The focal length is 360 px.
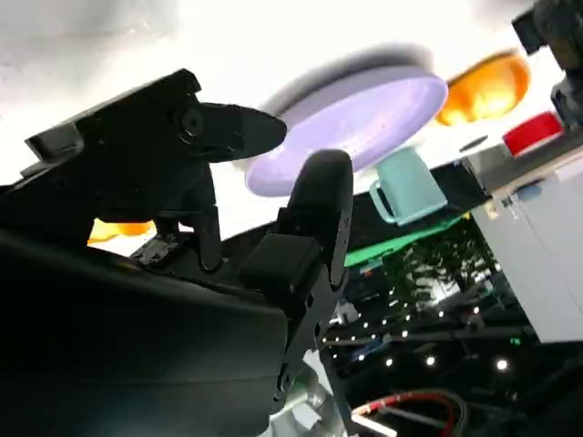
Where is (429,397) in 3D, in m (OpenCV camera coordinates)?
(1.417, 1.808, 3.641)

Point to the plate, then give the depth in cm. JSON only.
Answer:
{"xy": [364, 109], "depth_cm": 32.4}

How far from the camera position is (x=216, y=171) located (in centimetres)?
32.8

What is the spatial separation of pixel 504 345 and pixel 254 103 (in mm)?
4391

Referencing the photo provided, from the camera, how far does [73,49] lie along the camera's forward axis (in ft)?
0.496

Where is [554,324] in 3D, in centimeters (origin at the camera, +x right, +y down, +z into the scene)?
(171.7, 67.2, 230.9)

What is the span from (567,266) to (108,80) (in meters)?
2.585

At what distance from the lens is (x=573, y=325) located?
220.2 centimetres

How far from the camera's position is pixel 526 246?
225.4 cm

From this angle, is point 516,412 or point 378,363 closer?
point 516,412

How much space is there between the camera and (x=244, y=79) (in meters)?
0.216

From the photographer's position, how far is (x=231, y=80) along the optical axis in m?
0.212

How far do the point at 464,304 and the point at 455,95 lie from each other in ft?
14.658

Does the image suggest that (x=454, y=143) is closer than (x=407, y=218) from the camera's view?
No

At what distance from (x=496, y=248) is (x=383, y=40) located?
2622 mm

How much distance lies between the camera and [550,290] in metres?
2.234

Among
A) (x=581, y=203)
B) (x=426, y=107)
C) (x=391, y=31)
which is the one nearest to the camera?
(x=391, y=31)

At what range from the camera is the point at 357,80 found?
0.238 meters
